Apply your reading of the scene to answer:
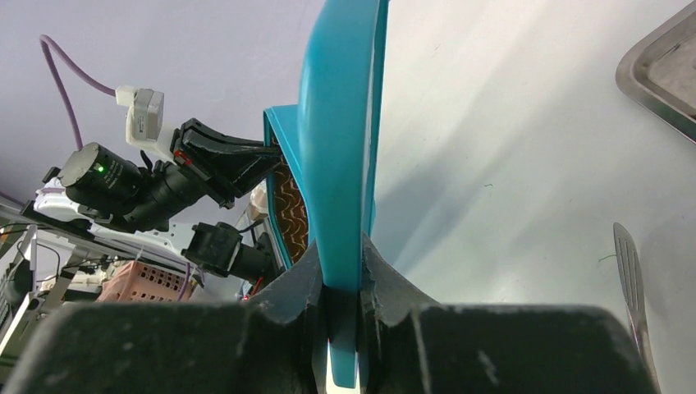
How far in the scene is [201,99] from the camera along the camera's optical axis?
82.9cm

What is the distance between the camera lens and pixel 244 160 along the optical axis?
0.42 meters

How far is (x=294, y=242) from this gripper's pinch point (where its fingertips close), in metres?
0.30

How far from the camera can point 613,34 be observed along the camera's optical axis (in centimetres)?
34.0

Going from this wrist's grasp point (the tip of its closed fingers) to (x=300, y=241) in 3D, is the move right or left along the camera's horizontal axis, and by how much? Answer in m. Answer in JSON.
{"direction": "left", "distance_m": 0.055}

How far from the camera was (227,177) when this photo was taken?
42.0 centimetres

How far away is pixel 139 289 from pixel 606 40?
1.05 m

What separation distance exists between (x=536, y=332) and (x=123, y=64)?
3.011ft

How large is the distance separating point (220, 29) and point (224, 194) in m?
0.53

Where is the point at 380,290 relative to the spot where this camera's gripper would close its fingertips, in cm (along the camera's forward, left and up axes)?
(-6.4, -1.0, -0.6)

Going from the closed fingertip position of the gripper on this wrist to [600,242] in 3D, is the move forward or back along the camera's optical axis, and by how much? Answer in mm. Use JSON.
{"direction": "forward", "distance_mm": 118}

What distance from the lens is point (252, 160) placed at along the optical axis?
0.42 metres

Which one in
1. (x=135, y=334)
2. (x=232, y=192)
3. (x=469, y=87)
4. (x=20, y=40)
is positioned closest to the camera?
(x=135, y=334)

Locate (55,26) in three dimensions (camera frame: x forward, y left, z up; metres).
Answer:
(0.687, 0.568, 0.335)

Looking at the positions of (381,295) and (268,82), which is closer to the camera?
(381,295)

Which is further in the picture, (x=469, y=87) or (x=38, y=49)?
(x=38, y=49)

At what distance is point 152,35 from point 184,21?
73 millimetres

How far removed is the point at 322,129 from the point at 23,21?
0.92 metres

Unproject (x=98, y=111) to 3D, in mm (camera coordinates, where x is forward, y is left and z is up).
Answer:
(769, 543, 190)

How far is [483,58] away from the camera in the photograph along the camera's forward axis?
1.554 feet

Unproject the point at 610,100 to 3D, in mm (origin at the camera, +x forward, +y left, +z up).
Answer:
(312, -234, 87)

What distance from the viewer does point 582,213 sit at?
11.33 inches

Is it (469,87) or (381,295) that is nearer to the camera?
(381,295)

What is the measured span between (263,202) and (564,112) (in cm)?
59.8

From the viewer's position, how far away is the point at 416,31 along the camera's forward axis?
0.66 meters

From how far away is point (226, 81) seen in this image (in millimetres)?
830

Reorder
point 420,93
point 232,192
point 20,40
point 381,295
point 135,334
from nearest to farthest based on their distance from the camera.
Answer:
point 135,334 < point 381,295 < point 232,192 < point 420,93 < point 20,40
